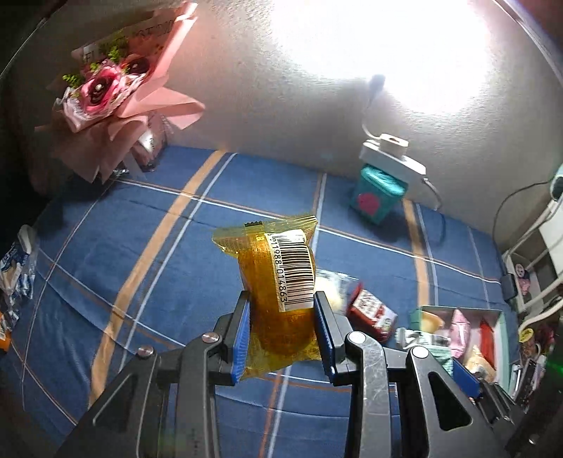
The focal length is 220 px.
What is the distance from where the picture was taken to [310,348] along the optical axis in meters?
0.117

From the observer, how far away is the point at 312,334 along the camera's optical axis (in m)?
0.115

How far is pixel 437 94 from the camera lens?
0.773 feet

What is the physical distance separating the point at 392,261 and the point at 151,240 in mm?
388

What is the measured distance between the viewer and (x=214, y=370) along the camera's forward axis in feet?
0.215

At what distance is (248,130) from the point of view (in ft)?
1.282

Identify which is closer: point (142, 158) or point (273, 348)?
point (273, 348)

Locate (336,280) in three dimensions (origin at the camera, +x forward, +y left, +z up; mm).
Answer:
(246, -66, -45)

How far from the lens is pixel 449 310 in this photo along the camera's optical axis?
25.9 cm

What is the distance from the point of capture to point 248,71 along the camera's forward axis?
291 millimetres

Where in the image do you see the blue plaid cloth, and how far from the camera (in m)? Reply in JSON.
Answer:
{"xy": [158, 247], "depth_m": 0.286}

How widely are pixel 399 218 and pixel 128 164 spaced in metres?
0.536

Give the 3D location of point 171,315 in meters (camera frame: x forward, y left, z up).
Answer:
(0.235, 0.136, -0.091)

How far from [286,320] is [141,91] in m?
0.352

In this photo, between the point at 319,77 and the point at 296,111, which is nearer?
the point at 319,77

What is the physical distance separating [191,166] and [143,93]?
0.196m

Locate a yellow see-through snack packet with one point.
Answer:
(278,289)

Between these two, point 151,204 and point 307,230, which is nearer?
point 307,230

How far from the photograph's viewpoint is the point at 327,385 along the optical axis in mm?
213
